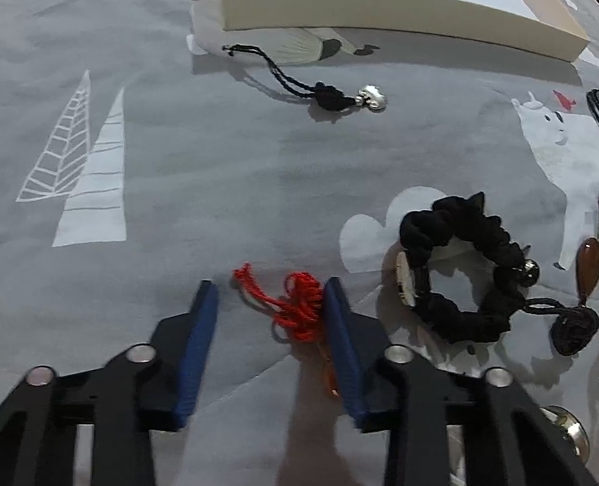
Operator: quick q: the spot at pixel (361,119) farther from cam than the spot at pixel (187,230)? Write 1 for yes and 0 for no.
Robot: 1
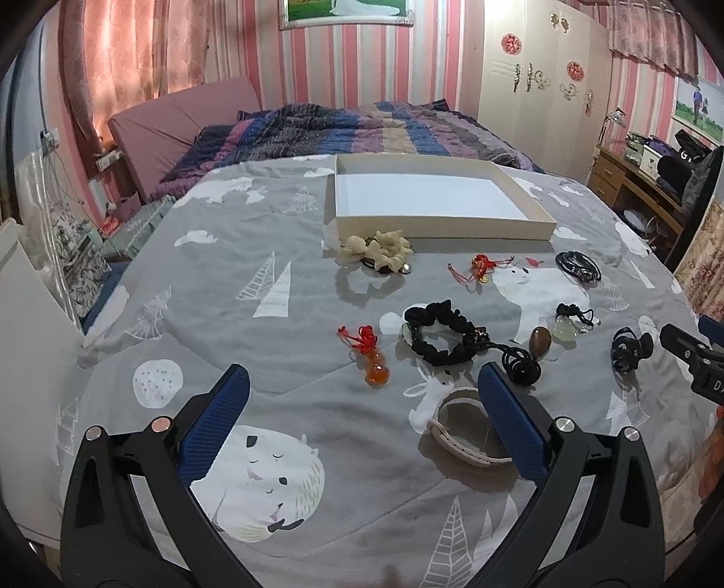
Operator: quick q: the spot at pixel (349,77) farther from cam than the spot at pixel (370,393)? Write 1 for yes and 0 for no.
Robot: 1
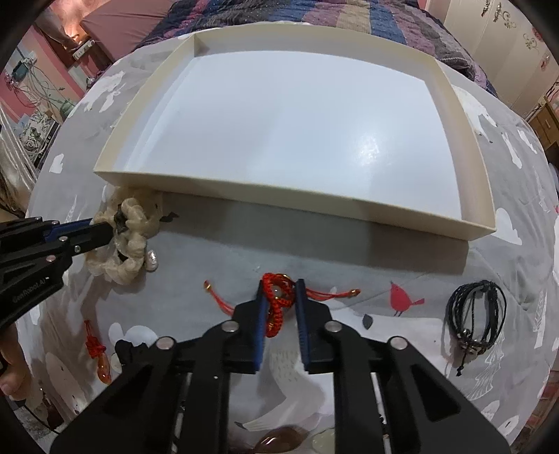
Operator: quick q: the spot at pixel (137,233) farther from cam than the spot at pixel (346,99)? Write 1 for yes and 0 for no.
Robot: 0
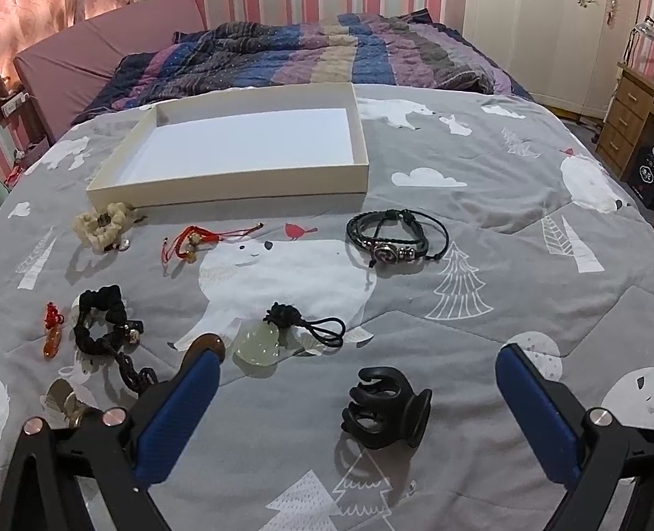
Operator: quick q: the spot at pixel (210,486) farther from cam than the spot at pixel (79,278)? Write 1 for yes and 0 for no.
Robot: 0
